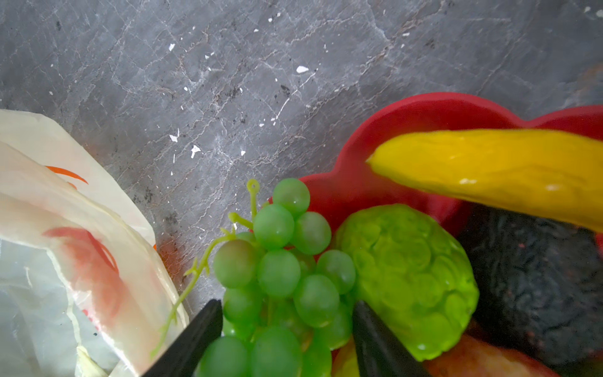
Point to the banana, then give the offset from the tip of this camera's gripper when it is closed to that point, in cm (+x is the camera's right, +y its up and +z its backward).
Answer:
(489,170), offset (6.6, 5.6, 2.7)

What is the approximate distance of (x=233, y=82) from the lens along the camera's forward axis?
17.9 cm

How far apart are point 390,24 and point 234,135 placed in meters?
0.14

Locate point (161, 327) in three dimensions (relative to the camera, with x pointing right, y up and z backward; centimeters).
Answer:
(-9.0, -9.2, -15.0)

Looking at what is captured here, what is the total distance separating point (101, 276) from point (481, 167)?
0.19 meters

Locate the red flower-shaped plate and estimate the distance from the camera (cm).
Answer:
(424, 111), 10.5 cm

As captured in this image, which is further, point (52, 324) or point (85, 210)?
point (52, 324)

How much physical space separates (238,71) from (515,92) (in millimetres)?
196

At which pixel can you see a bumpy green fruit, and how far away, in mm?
(407,277), 94 mm

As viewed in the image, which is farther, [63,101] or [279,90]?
[63,101]

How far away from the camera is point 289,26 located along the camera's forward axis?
16.7 centimetres

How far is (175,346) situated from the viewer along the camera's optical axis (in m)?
0.07

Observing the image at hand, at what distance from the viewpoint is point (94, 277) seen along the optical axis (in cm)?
12.3

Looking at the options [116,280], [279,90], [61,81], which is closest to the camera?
[116,280]

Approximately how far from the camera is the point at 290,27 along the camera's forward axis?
0.546 ft

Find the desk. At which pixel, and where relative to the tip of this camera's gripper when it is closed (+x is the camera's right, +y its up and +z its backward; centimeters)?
(228, 82), offset (-5.0, 13.5, -8.5)

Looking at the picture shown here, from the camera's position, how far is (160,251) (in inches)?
7.92

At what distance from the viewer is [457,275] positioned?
9.8 cm

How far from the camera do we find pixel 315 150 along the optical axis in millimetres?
165

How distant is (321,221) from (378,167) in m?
0.03

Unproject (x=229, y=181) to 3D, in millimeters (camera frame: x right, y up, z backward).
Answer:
(-51, 6, -183)
